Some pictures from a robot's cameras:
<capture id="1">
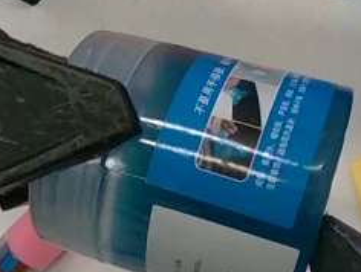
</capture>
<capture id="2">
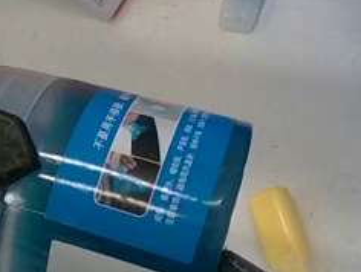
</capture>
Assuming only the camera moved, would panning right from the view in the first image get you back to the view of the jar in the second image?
Yes.
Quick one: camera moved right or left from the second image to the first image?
Left.
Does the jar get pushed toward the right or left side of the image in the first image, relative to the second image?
Right.
